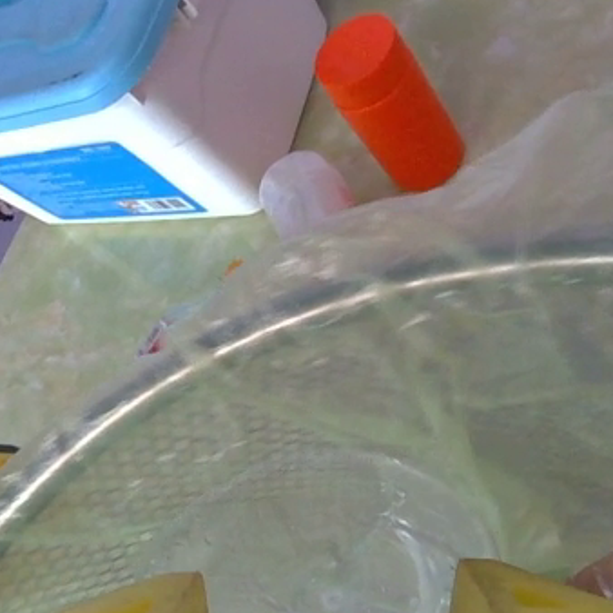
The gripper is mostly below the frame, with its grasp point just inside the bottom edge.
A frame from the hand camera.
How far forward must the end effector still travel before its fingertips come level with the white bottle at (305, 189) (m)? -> 0.370 metres
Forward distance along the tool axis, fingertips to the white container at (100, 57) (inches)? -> 13.2 inches
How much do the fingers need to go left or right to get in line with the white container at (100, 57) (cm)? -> Left 11.9 centimetres
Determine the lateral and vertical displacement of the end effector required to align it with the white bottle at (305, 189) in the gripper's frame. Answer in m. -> Left 0.009 metres, then down 0.036 metres
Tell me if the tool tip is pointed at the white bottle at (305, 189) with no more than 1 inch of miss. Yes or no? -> No
